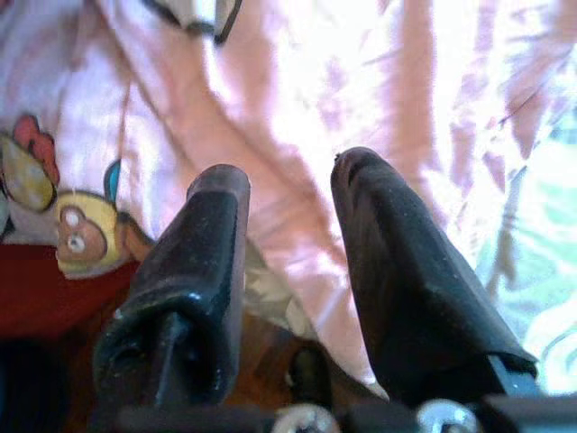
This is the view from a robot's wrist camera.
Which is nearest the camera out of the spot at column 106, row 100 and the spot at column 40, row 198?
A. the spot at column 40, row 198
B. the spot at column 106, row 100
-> B.
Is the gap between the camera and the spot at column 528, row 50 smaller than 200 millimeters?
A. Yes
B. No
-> B.
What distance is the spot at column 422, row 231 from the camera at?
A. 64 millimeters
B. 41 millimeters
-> A.
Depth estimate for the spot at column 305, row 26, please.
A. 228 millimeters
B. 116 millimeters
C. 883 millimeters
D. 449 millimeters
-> A.
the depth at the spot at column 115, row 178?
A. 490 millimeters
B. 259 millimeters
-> B.
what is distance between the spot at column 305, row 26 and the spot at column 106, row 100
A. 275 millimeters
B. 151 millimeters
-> B.
